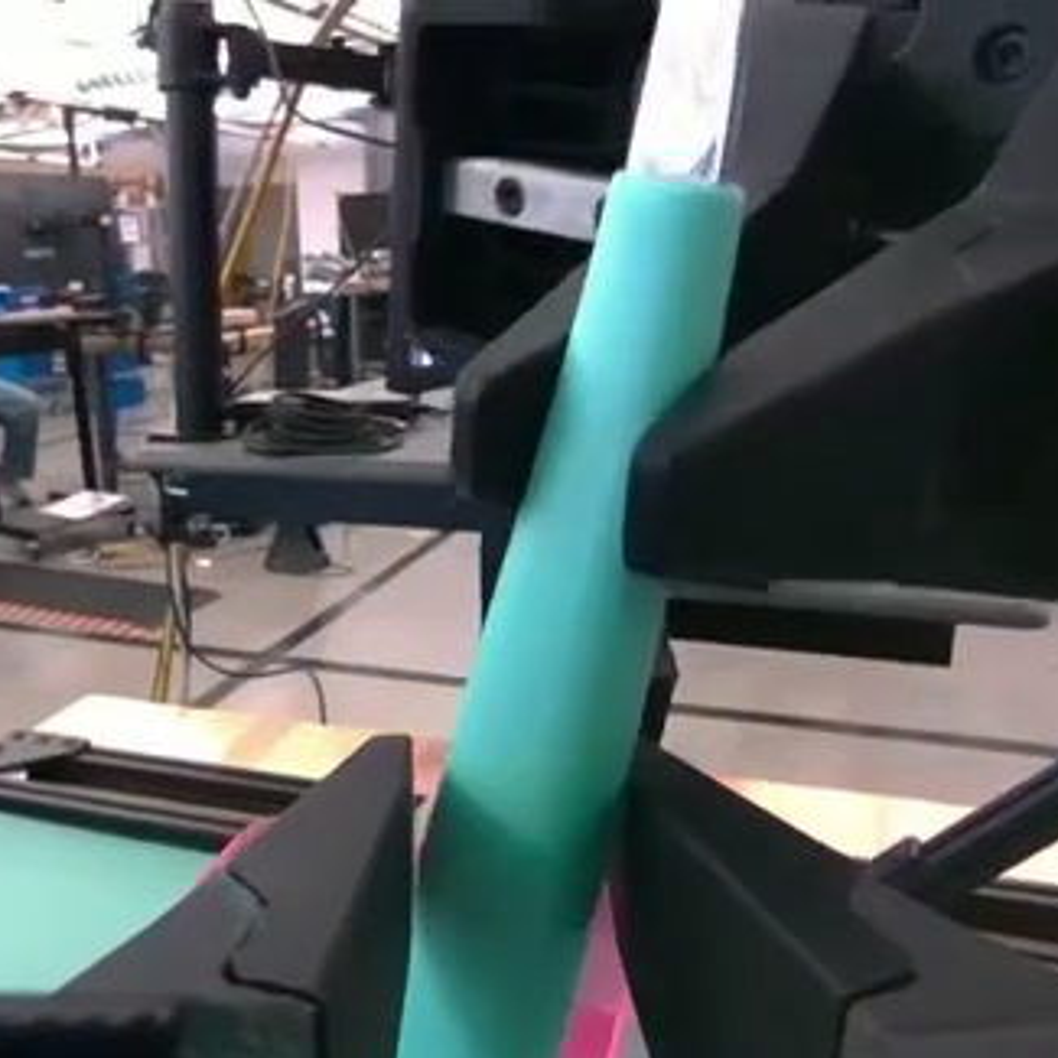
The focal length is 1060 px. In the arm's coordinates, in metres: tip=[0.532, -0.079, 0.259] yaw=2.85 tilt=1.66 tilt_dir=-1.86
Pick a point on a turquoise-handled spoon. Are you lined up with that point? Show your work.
Turquoise-handled spoon: at (538, 652)
Where the gripper would land if lowered vertically: (510, 779)
Gap right in the image ≈ 0.001 m
Gap up in the image ≈ -0.012 m (measured in the arm's xy plane; from this camera angle, the point appears above the landing spot)
Image right, in the arm's axes = (cos(yaw), sin(yaw)) = (cos(2.85), sin(2.85)) = (-0.958, 0.287)
Image up, in the arm's axes = (-sin(yaw), cos(yaw)) = (-0.287, -0.958)
Move = gap right × image right + gap up × image up = 0.001 × (-0.958, 0.287) + (-0.012) × (-0.287, -0.958) = (0.002, 0.012) m
Goal = tip + move = (0.532, -0.079) + (0.002, 0.012) = (0.534, -0.067) m
Distance to move = √(0.002² + 0.012²) = 0.012 m
Lined up (within 0.02 m)? 0.012 < 0.02, so yes
